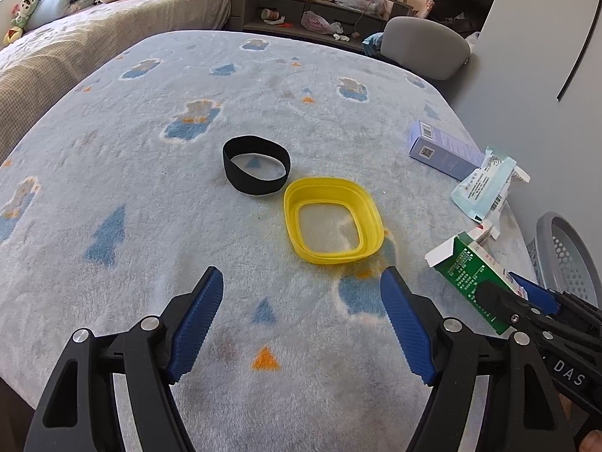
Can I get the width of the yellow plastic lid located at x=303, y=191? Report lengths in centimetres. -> Around 7.3 cm across.
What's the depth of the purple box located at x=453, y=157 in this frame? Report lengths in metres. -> Around 0.265 m.
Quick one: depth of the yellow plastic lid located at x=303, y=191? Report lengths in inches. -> I'd say 8.1 in.
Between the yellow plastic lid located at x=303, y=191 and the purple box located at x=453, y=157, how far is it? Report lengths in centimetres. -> 19.4 cm or so.
